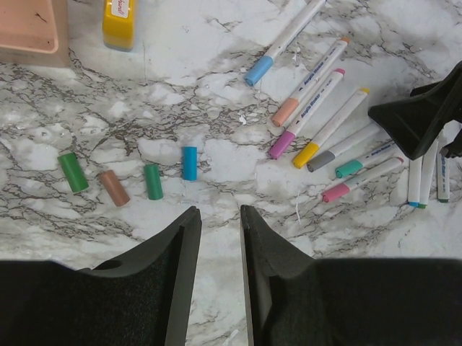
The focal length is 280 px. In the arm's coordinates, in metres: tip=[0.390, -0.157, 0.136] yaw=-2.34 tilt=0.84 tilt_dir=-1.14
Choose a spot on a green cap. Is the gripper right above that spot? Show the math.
Green cap: pixel (73, 171)
Where the gripper would land: (175, 184)
Error right in the picture ≈ -0.081 m
Error up in the picture ≈ 0.016 m
Picture right, in the arm's axes = (cos(yaw), sin(yaw)) = (cos(-2.34), sin(-2.34)) = (-0.696, -0.718)
Picture up, in the arm's axes = (-sin(yaw), cos(yaw)) = (0.718, -0.696)
Move = error right × picture right + error up × picture up = -0.081 × (-0.696, -0.718) + 0.016 × (0.718, -0.696) = (0.068, 0.047) m
New position = tip + move = (0.390, -0.157) + (0.068, 0.047) = (0.458, -0.110) m
Length of the move = √(0.068² + 0.047²) = 0.083 m
Lined up (within 0.02 m)? 0.083 ≥ 0.02, so no
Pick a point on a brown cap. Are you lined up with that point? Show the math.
Brown cap: pixel (110, 180)
Where the gripper would land: (175, 184)
Error right in the picture ≈ -0.055 m
Error up in the picture ≈ 0.008 m
Picture right, in the arm's axes = (cos(yaw), sin(yaw)) = (cos(-2.34), sin(-2.34)) = (-0.696, -0.718)
Picture up, in the arm's axes = (-sin(yaw), cos(yaw)) = (0.718, -0.696)
Move = error right × picture right + error up × picture up = -0.055 × (-0.696, -0.718) + 0.008 × (0.718, -0.696) = (0.044, 0.034) m
New position = tip + move = (0.390, -0.157) + (0.044, 0.034) = (0.434, -0.123) m
Length of the move = √(0.044² + 0.034²) = 0.056 m
Lined up (within 0.02 m)? 0.056 ≥ 0.02, so no
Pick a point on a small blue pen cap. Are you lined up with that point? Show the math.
Small blue pen cap: pixel (263, 64)
Where the gripper would land: (175, 184)
Error right in the picture ≈ 0.082 m
Error up in the picture ≈ 0.111 m
Picture right, in the arm's axes = (cos(yaw), sin(yaw)) = (cos(-2.34), sin(-2.34)) = (-0.696, -0.718)
Picture up, in the arm's axes = (-sin(yaw), cos(yaw)) = (0.718, -0.696)
Move = error right × picture right + error up × picture up = 0.082 × (-0.696, -0.718) + 0.111 × (0.718, -0.696) = (0.023, -0.136) m
New position = tip + move = (0.390, -0.157) + (0.023, -0.136) = (0.413, -0.293) m
Length of the move = √(0.023² + (-0.136)²) = 0.138 m
Lined up (within 0.02 m)? 0.138 ≥ 0.02, so no
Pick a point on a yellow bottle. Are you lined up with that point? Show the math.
Yellow bottle: pixel (119, 11)
Where the gripper would land: (175, 184)
Error right in the picture ≈ -0.044 m
Error up in the picture ≈ 0.122 m
Picture right, in the arm's axes = (cos(yaw), sin(yaw)) = (cos(-2.34), sin(-2.34)) = (-0.696, -0.718)
Picture up, in the arm's axes = (-sin(yaw), cos(yaw)) = (0.718, -0.696)
Move = error right × picture right + error up × picture up = -0.044 × (-0.696, -0.718) + 0.122 × (0.718, -0.696) = (0.118, -0.053) m
New position = tip + move = (0.390, -0.157) + (0.118, -0.053) = (0.508, -0.210) m
Length of the move = √(0.118² + (-0.053)²) = 0.129 m
Lined up (within 0.02 m)? 0.129 ≥ 0.02, so no
